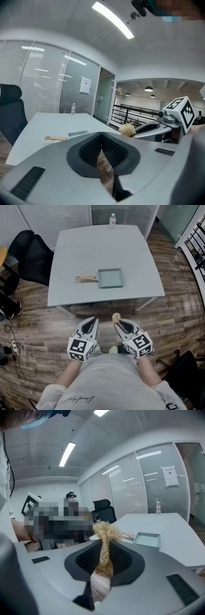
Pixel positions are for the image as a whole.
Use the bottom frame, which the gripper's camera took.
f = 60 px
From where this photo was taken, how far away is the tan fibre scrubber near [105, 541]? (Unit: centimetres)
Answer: 10
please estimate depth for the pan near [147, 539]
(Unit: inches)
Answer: 13
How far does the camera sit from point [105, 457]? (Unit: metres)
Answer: 1.41
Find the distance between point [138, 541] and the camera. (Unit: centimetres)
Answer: 34
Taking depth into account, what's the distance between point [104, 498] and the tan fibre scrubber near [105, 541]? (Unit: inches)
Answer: 70
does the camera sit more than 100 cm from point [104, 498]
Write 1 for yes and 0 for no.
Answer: 1
